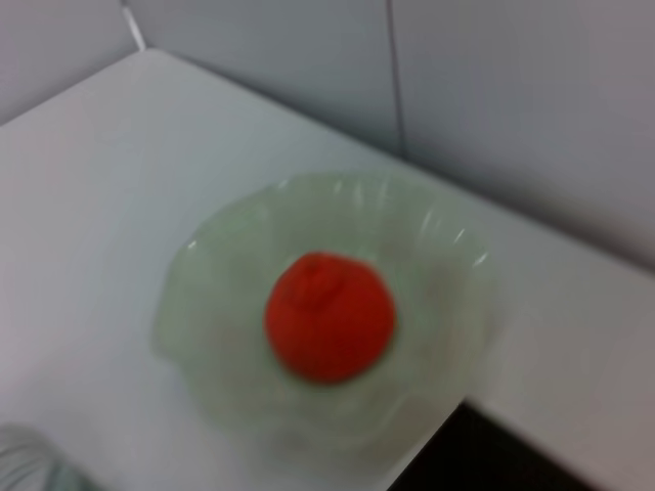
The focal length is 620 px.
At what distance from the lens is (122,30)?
77.0 centimetres

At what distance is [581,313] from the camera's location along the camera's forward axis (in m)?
0.402

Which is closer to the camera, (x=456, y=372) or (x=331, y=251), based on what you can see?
(x=456, y=372)

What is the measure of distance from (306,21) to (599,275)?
1.074 ft

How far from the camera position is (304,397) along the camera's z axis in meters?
0.396

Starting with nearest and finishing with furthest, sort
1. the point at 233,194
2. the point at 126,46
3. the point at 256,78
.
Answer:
1. the point at 233,194
2. the point at 256,78
3. the point at 126,46

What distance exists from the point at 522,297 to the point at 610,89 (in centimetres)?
14.1

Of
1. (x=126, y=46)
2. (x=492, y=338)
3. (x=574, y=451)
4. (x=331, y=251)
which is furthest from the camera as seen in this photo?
(x=126, y=46)

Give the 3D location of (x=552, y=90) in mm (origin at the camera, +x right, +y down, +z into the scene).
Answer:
(143, -103, 411)

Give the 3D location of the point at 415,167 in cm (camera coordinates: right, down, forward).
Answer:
(6.9, -6.8, 53.0)

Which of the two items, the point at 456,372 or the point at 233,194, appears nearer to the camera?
the point at 456,372

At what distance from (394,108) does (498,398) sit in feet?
0.906

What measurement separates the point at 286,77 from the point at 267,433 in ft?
1.254

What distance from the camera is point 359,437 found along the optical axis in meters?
0.372

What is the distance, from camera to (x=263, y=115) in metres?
0.624

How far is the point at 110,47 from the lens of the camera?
0.768m

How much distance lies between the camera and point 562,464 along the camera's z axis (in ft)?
1.107

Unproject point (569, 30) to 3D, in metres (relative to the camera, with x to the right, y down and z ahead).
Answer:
(0.140, -0.129, 0.372)

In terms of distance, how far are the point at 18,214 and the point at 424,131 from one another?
1.244ft

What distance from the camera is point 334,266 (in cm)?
36.9

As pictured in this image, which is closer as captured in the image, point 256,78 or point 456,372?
point 456,372

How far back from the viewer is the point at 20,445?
1.350ft

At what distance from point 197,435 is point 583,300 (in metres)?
0.264
